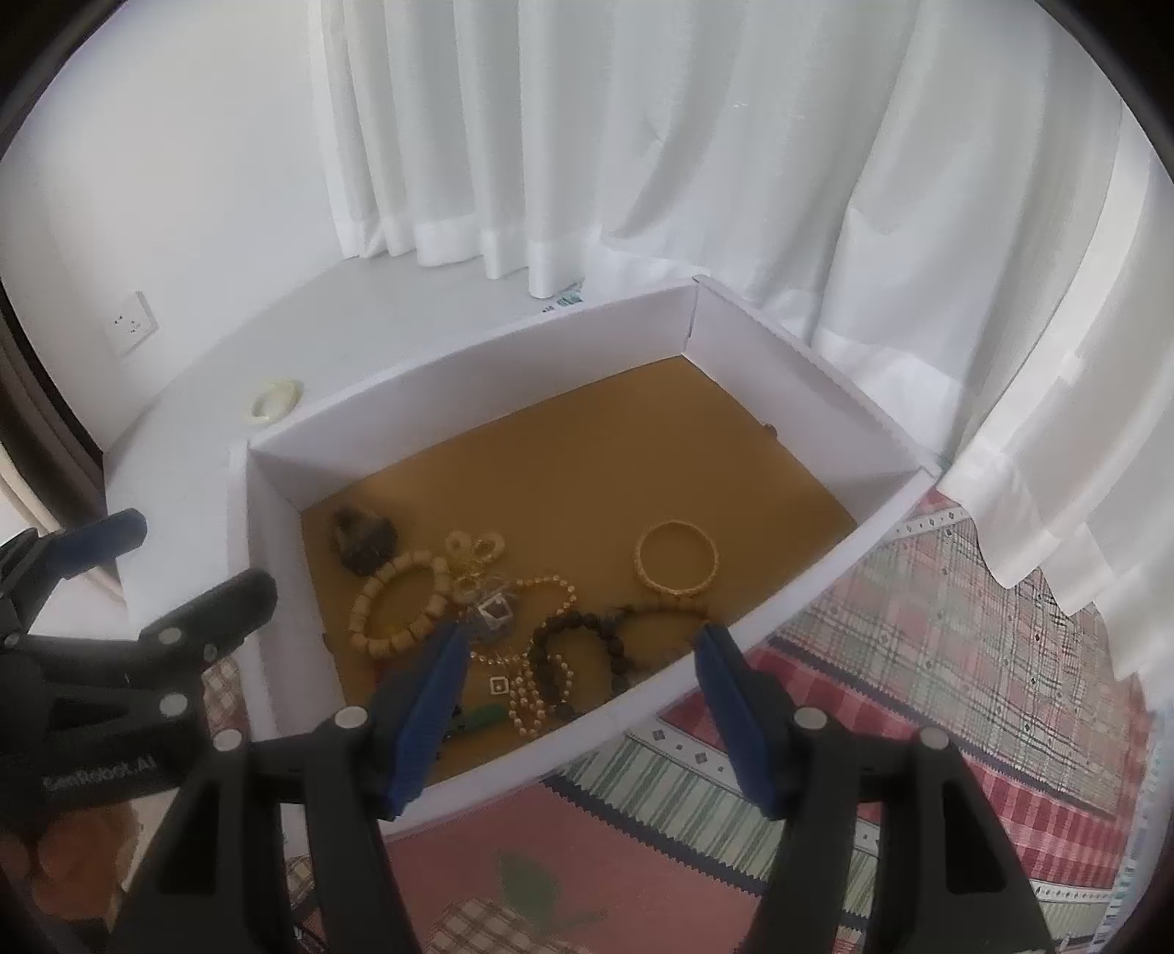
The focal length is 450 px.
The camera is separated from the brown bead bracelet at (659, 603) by 0.319 metres.
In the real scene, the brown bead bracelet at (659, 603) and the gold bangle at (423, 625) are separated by 0.168 metres, point to point.
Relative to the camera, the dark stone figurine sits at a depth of 0.316 metres.
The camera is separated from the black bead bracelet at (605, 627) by 0.301 metres.
